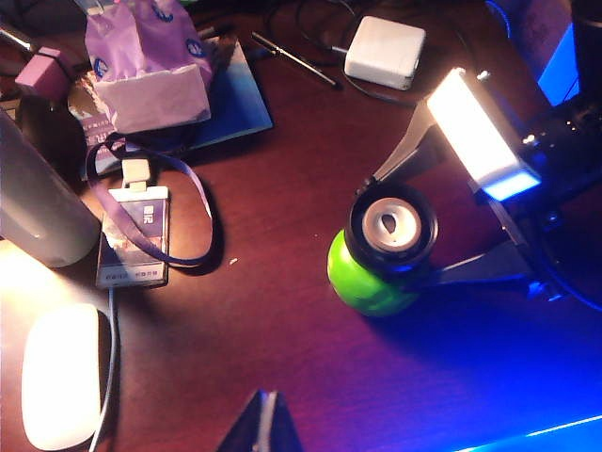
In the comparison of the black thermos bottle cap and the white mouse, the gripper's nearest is the black thermos bottle cap.
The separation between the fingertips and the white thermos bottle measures 12.3 inches.
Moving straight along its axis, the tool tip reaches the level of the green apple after 7.5 inches.
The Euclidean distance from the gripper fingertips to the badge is 13.7 inches.
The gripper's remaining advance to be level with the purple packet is 13.8 inches.
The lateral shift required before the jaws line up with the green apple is 1.8 inches right.
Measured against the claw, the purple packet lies left.
